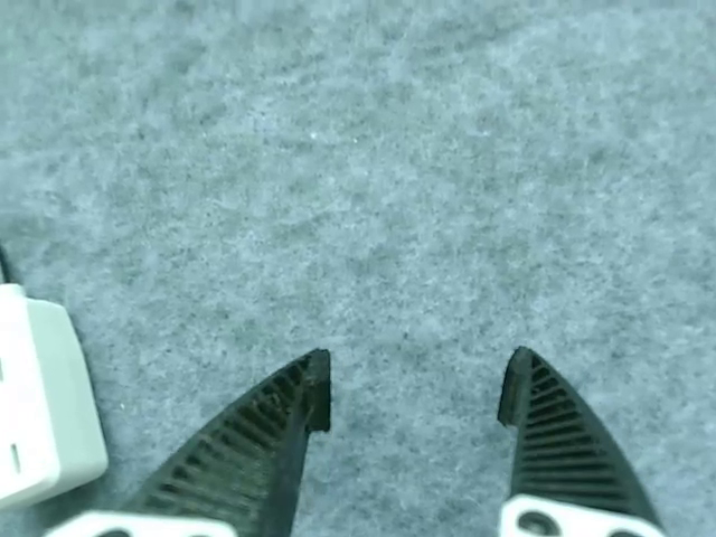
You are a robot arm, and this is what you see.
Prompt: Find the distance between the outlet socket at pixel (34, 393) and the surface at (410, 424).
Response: 92 millimetres

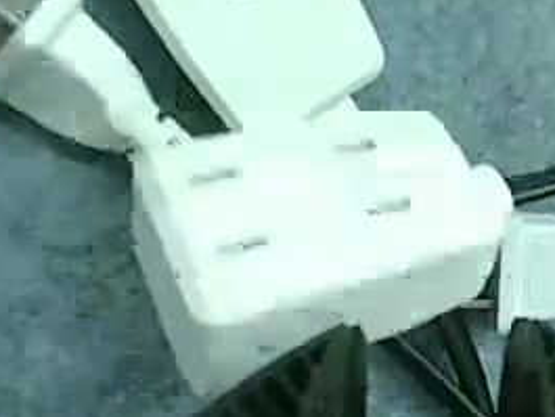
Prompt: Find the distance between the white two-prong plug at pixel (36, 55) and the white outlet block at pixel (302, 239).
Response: 52 millimetres

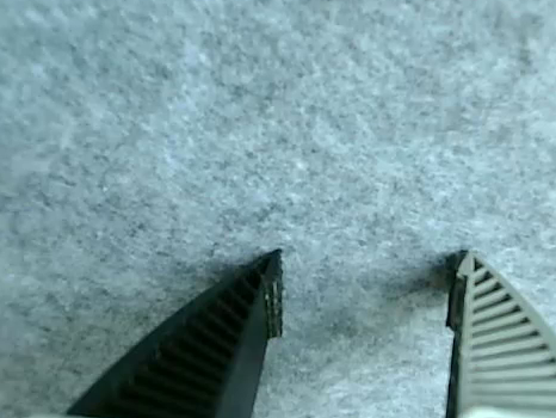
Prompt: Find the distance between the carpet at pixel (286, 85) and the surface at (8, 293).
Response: 99 millimetres

